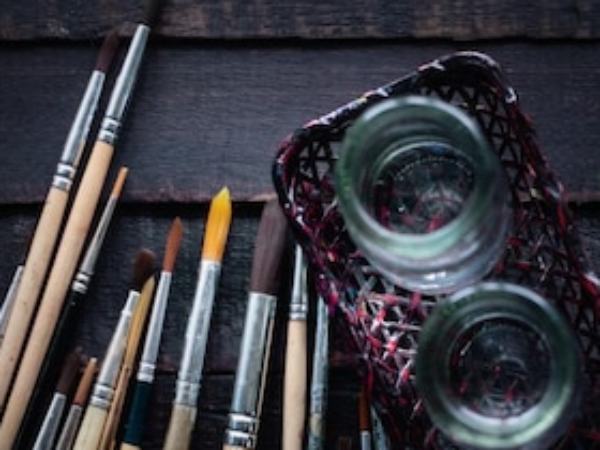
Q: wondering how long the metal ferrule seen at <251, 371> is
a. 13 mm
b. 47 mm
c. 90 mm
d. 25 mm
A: b
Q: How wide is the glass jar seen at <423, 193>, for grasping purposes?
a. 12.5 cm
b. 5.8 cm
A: b
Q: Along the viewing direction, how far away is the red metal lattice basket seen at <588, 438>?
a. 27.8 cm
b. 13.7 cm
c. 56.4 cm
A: c
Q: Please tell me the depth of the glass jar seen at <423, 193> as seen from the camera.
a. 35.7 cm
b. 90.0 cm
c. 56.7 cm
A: c
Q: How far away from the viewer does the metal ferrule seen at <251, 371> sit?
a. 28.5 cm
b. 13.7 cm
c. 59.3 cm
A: c
